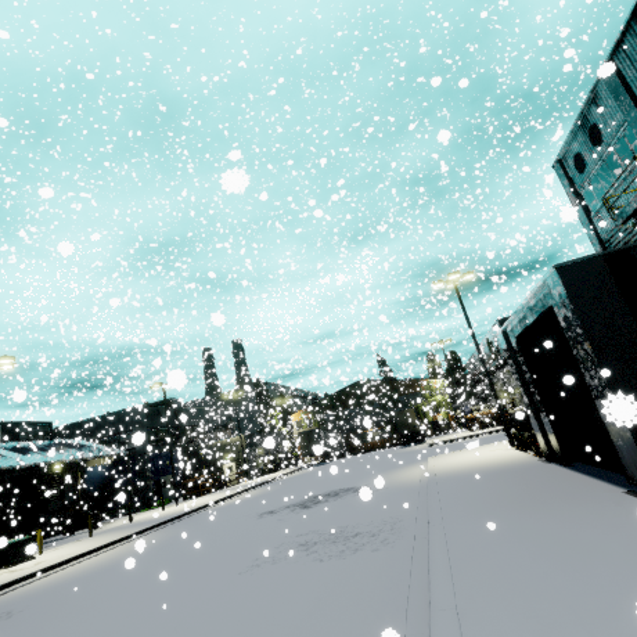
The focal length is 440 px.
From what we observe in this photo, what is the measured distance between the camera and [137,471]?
45.5 metres

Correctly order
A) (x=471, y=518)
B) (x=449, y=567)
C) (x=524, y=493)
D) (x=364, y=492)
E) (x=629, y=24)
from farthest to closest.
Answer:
(x=629, y=24), (x=524, y=493), (x=471, y=518), (x=449, y=567), (x=364, y=492)

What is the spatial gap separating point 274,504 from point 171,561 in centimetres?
1032

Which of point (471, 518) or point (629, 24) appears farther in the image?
point (629, 24)

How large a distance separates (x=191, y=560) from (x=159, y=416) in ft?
128

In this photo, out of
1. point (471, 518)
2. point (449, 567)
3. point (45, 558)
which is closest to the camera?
point (449, 567)

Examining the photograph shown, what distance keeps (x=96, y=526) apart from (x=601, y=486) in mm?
33220

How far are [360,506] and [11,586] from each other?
13254 millimetres

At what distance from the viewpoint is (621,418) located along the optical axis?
1984mm

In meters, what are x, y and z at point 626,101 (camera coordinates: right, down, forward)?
(12.88, -9.20, 19.10)

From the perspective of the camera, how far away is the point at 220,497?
34.3m

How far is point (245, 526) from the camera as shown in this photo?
19.1m

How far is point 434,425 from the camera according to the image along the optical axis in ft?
201

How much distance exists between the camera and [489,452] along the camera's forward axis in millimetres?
24999

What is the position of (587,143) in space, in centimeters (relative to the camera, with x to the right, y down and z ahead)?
(1385, -917, 2351)

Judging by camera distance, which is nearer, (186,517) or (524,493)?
(524,493)

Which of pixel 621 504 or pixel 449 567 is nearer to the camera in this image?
pixel 449 567

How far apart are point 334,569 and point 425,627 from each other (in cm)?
424

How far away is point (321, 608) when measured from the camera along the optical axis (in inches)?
314

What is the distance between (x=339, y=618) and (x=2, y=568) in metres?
20.7

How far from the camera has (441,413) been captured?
222 feet

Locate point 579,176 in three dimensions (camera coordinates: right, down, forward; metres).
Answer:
(14.51, -8.06, 25.54)

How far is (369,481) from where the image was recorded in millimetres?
26306
